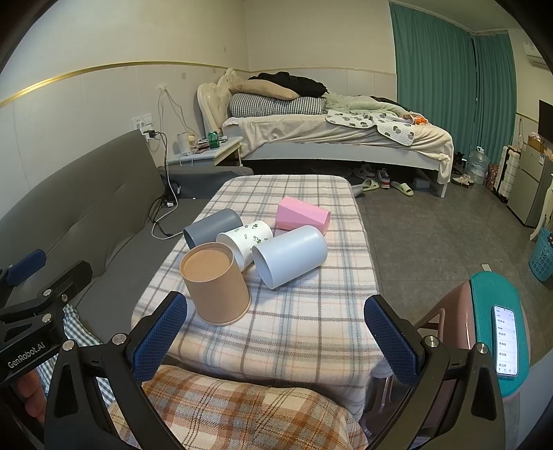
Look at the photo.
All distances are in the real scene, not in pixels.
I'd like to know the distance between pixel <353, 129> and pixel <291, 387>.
163 centimetres
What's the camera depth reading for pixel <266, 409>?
16 centimetres
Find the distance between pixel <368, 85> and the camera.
229 centimetres
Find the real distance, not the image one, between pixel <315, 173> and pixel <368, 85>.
182 centimetres
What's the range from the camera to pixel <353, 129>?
140 centimetres
